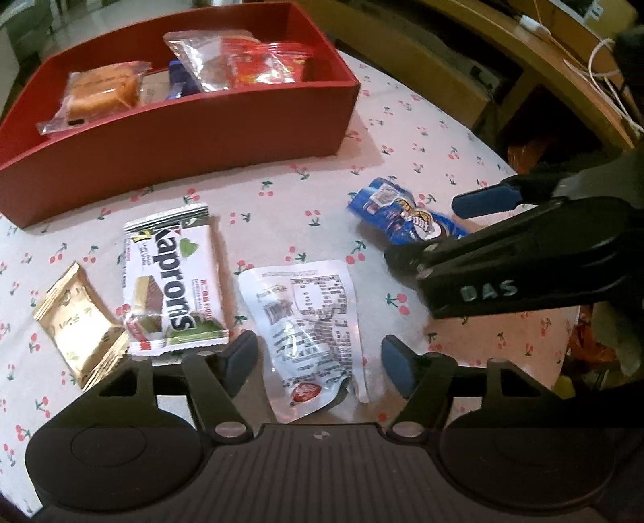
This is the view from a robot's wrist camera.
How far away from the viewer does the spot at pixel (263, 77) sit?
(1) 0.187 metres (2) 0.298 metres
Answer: 1
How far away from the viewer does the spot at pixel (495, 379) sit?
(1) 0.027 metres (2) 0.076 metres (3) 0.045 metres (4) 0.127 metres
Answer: 2
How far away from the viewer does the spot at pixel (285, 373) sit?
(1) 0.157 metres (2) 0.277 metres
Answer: 1
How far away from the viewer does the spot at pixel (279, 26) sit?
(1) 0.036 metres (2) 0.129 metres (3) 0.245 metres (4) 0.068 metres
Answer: 3
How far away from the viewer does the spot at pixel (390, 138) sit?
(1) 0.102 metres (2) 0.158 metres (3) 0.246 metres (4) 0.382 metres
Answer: 3
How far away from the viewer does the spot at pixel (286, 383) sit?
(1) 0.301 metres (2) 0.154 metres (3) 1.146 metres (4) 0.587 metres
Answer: 2
